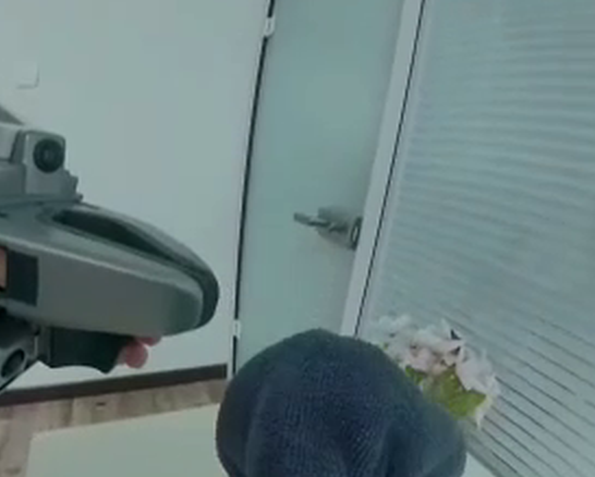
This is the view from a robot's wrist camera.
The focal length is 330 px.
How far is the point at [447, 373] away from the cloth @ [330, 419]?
35.3 cm
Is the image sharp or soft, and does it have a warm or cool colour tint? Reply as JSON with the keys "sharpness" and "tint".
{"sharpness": "soft", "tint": "cool"}
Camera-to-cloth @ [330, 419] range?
The depth is 7.9 cm.
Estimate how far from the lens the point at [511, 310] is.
41.2 cm, roughly.
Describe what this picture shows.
A tilted indoor view shows a grey device held by a hand on the left, a dark blue fabric-covered object and pale flowers at the bottom, and a frosted glass door with a metal handle behind them.
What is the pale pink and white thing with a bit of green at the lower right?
It is a bunch of flowers with some green leaves.
